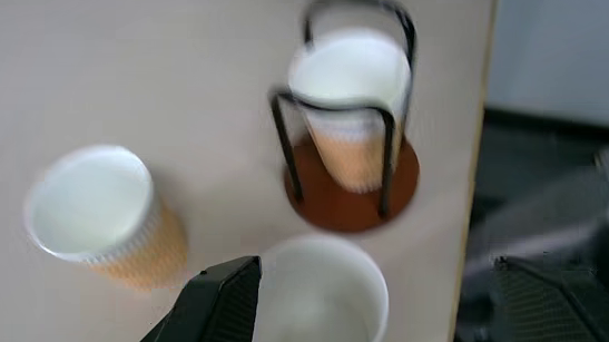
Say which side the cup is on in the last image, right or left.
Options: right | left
left
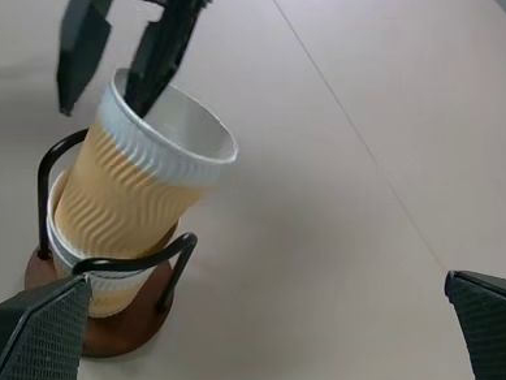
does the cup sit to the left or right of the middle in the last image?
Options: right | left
left
